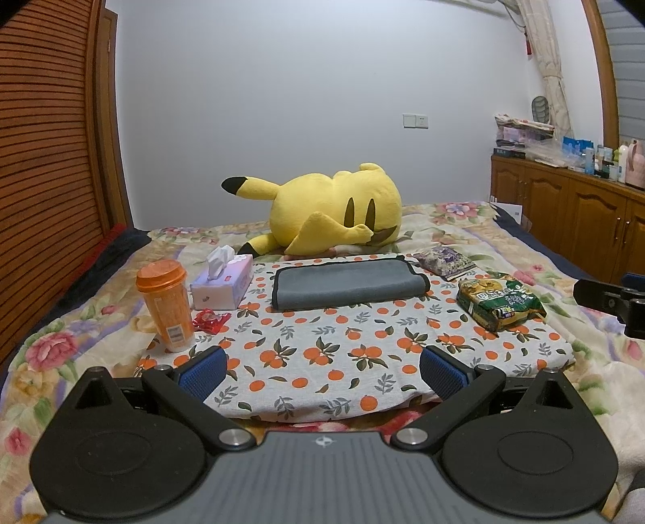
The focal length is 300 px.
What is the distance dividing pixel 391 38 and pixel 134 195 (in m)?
2.02

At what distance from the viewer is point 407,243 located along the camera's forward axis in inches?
34.92

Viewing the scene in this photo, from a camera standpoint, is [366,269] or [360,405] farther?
[366,269]

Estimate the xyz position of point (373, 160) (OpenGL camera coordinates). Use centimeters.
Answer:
(29.9, 75.0, -177.9)

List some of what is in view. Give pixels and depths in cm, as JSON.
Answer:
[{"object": "cabinet", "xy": [572, 209], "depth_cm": 109.9}, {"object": "snack bag", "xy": [499, 304], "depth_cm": 44.3}, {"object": "orange-print cloth", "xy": [342, 354], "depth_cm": 42.2}, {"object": "grey towel", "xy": [346, 284], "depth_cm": 58.3}]

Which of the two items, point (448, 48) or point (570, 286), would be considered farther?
point (448, 48)

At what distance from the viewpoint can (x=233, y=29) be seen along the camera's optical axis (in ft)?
4.35

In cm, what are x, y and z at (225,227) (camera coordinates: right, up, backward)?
(-39.8, 20.5, -112.9)

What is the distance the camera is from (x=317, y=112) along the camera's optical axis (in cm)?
162.9

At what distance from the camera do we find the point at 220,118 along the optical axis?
1.58 m

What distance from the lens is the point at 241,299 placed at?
1.934ft

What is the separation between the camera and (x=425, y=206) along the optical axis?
1172 mm

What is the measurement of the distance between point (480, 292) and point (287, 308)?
1.142 ft

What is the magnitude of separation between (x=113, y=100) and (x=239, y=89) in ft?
2.94

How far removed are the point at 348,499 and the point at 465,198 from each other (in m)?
2.20

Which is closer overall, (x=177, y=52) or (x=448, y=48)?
(x=177, y=52)

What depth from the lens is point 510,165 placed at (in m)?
1.58

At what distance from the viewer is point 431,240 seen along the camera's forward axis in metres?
0.90
